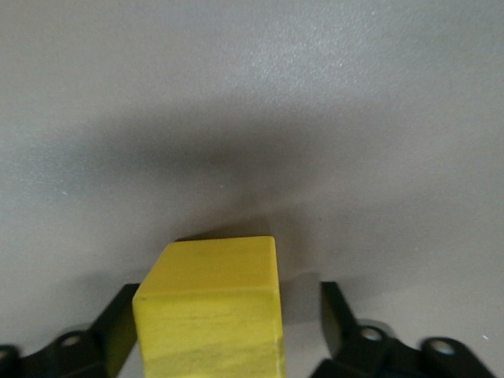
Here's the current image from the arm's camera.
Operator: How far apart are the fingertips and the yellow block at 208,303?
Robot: Approximately 51 millimeters.
